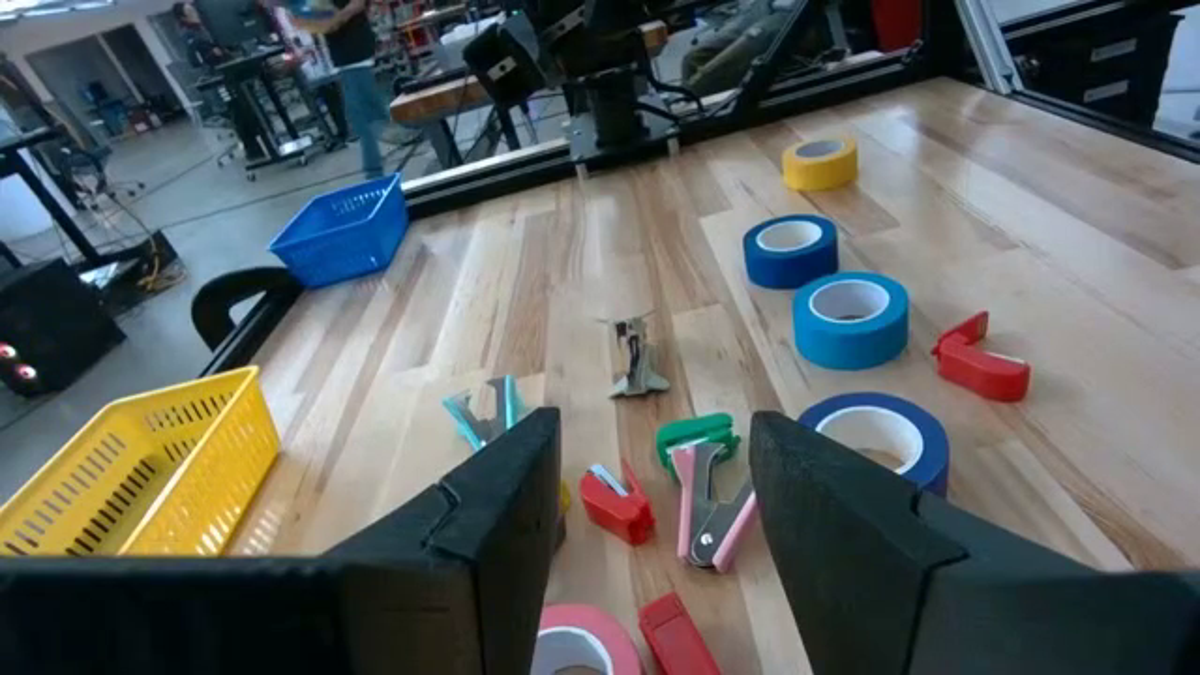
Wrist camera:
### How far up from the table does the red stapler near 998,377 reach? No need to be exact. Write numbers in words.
nineteen millimetres

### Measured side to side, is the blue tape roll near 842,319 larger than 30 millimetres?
yes

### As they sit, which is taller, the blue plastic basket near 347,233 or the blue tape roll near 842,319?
the blue plastic basket

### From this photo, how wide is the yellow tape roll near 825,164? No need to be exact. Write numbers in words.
fifty-nine millimetres

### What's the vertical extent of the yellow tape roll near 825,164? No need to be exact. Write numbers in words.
twenty-six millimetres

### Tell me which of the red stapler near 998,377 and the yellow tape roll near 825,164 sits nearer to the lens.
the red stapler

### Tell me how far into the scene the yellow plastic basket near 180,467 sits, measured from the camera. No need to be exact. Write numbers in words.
four hundred three millimetres

